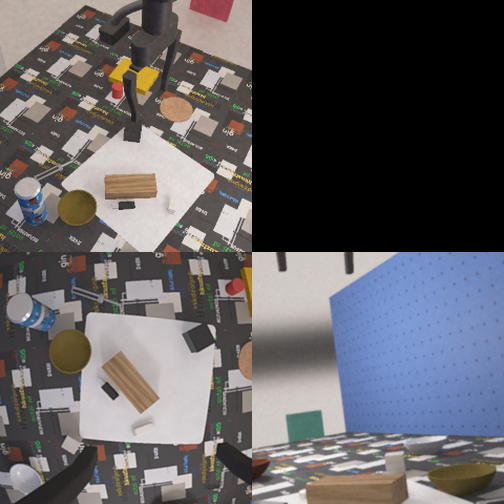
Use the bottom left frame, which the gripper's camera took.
Q: How far to go forward till I'm level with the can near (30, 312)?
[1] 47 millimetres [2] 173 millimetres [3] 90 millimetres [4] 25 millimetres
A: [2] 173 millimetres
Q: The screwdriver is on the left or the right of the end effector?
[1] left [2] right
A: [1] left
Q: Determine the displacement, expressed in the gripper frame, that brings the fingertips to the block near (130, 382).
[1] 20 millimetres left, 28 millimetres up and 282 millimetres forward [2] 20 millimetres left, 28 millimetres down and 282 millimetres forward [3] 20 millimetres right, 28 millimetres down and 282 millimetres forward [4] 20 millimetres right, 28 millimetres up and 282 millimetres forward
A: [1] 20 millimetres left, 28 millimetres up and 282 millimetres forward
